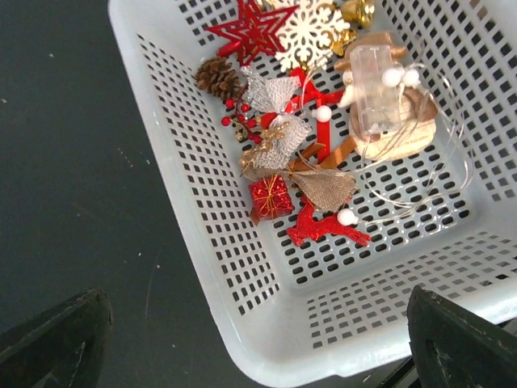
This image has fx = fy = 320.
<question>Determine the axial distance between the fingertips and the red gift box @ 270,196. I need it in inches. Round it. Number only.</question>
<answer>7</answer>
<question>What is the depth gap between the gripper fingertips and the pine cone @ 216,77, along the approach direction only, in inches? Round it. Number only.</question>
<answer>10</answer>
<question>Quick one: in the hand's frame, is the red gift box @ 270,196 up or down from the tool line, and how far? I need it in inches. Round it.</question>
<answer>2 down</answer>
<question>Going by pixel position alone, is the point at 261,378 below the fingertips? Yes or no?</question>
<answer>yes</answer>
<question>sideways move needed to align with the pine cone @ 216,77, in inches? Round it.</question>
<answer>2 to the left</answer>
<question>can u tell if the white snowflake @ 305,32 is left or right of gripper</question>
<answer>right</answer>
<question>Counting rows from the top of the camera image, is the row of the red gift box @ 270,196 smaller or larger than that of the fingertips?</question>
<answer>smaller</answer>
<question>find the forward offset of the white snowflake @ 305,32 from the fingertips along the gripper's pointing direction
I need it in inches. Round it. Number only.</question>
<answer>11</answer>
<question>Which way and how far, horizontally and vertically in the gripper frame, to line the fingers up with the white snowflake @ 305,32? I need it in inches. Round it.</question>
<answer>2 to the right, 3 up</answer>
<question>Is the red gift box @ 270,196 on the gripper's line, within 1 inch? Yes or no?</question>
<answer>no</answer>
